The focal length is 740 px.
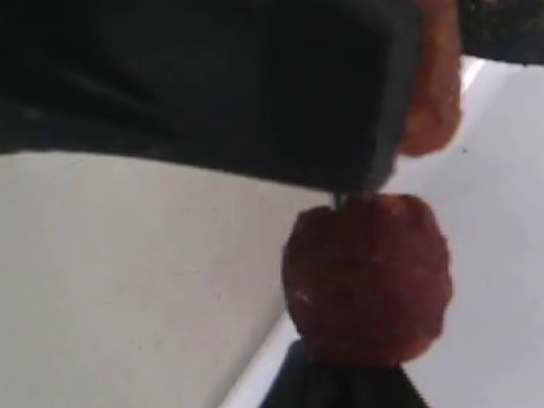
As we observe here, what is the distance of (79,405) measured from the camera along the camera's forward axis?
41.9cm

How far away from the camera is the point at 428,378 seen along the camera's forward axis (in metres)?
0.253

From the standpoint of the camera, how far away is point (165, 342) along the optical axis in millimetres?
380

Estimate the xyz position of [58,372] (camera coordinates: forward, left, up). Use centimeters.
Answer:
(44.9, 12.4, -9.8)

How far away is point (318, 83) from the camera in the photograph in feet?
0.288

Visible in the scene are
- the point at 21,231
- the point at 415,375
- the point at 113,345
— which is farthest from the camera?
the point at 21,231

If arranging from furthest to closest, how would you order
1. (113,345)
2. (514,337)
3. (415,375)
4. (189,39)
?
1. (113,345)
2. (415,375)
3. (514,337)
4. (189,39)

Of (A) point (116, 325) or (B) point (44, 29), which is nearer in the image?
(B) point (44, 29)

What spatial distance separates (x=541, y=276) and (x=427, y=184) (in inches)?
2.51

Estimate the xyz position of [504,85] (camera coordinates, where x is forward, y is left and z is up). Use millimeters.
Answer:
(273, -87, 45)

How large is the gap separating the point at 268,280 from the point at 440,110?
24.8 cm

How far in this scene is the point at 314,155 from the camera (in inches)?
3.62

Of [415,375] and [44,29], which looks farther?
[415,375]

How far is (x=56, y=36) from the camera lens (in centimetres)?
9.3

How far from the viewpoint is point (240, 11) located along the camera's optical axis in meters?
0.086

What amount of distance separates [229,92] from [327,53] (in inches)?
0.52

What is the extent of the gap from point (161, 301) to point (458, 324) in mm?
188

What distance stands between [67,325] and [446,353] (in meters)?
0.279

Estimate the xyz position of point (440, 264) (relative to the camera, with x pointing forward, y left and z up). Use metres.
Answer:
(0.101, -0.023, -0.008)

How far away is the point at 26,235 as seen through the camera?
556 mm

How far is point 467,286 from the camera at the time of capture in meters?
0.254

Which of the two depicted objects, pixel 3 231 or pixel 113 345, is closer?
pixel 113 345

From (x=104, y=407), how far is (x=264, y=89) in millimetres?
343
